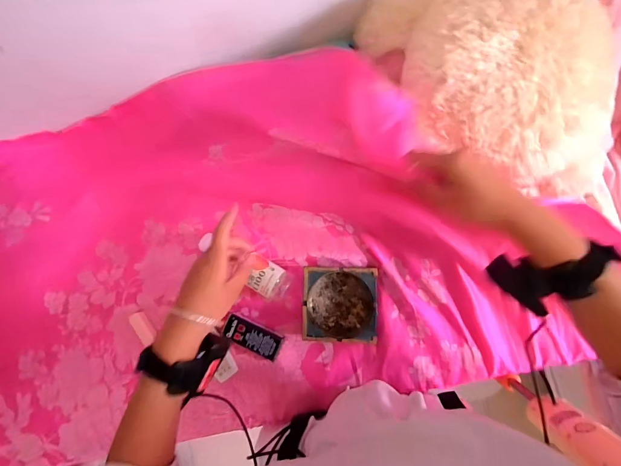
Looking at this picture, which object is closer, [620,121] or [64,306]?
[620,121]

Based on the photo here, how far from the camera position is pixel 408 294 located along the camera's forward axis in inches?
26.22

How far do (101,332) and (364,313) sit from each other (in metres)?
0.568

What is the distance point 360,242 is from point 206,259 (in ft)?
1.198

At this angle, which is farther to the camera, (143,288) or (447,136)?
(143,288)

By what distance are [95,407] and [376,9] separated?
0.971 m

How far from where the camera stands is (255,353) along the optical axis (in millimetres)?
701

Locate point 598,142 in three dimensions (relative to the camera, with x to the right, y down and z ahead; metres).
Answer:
(0.394, -0.124, 0.484)

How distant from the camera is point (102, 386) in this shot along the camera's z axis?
0.764 metres

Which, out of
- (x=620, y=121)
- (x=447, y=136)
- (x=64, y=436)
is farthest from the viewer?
(x=64, y=436)

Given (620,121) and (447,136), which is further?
(620,121)

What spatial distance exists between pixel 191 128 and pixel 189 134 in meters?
0.013

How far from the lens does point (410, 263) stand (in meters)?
0.665

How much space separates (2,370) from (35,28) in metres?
0.722

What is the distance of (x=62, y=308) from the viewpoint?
0.789 metres

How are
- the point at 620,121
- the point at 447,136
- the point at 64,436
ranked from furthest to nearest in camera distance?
1. the point at 64,436
2. the point at 620,121
3. the point at 447,136

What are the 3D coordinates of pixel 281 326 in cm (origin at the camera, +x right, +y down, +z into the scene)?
(-5.9, 18.8, 70.9)

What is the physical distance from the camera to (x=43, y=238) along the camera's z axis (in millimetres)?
770

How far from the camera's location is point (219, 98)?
679 mm

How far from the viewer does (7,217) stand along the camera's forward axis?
0.752m

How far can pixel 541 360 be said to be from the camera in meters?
0.635

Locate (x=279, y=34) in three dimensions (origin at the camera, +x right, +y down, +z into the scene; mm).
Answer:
(-75, -479, 854)

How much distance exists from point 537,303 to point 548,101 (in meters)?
0.251
